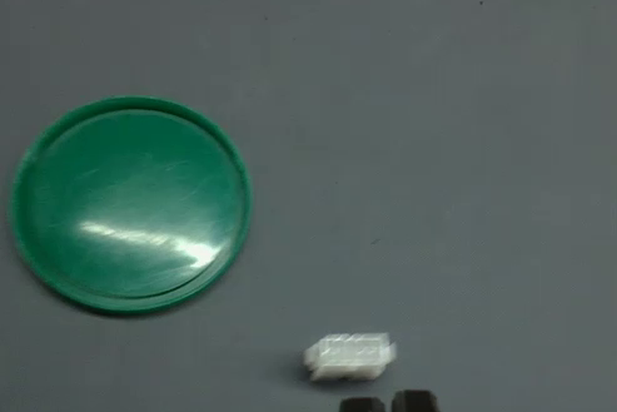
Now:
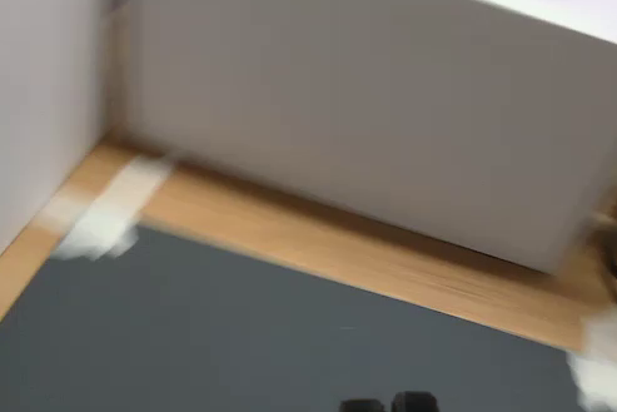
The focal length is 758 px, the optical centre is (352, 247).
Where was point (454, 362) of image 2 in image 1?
out of view
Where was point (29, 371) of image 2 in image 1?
out of view
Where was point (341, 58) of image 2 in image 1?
out of view
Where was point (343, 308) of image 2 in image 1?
out of view
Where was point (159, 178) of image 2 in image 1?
out of view
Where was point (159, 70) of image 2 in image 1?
out of view
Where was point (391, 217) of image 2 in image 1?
out of view
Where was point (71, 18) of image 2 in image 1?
out of view
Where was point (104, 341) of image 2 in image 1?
out of view
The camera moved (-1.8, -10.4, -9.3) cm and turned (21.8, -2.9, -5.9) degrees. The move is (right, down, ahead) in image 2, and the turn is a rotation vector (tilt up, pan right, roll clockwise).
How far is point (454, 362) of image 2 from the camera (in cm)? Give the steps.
In image 1: out of view, so can't triangulate
Depth ~ 49.7 cm
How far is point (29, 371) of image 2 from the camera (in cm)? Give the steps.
In image 1: out of view, so can't triangulate
Depth ~ 44.1 cm
